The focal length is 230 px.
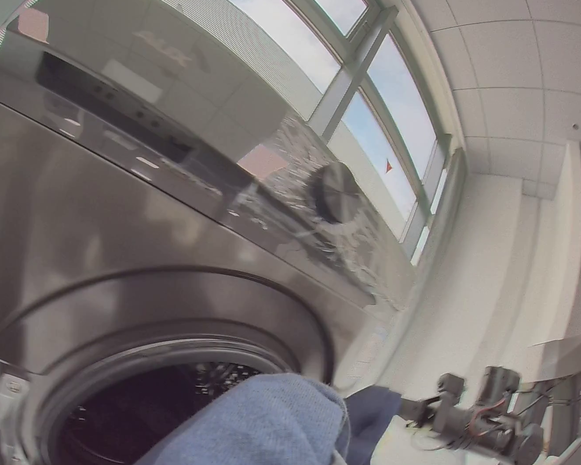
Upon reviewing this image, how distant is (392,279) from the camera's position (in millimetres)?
328

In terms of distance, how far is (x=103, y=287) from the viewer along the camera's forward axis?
4.66 inches

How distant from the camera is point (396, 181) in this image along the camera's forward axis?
6.003 feet

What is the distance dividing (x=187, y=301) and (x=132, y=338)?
5.3cm

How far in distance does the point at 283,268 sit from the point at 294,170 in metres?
0.084

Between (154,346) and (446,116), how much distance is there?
2852 mm

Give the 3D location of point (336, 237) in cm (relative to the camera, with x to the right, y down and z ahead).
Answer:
(4.6, 0.5, 22.9)

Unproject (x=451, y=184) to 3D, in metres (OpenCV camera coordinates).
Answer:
(1.674, -0.541, 2.131)

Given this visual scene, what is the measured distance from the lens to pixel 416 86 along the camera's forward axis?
175.1 cm

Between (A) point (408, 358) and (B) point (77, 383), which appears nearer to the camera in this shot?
(B) point (77, 383)

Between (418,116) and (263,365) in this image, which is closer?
(263,365)

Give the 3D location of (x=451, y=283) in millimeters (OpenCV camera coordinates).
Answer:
(1639, 456, 2014)

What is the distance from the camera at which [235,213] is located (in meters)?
0.163

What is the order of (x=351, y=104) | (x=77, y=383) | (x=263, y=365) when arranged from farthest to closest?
(x=351, y=104)
(x=263, y=365)
(x=77, y=383)

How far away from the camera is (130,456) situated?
19.6 cm

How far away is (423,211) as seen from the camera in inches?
83.21

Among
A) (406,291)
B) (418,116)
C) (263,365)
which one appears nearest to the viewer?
(263,365)

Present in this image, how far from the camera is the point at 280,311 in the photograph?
22.2 centimetres

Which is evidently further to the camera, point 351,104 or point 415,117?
point 415,117

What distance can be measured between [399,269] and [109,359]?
15.15 inches

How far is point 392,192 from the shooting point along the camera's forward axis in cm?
182.3

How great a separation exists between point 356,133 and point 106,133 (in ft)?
4.950

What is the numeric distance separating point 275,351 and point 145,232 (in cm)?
18.4
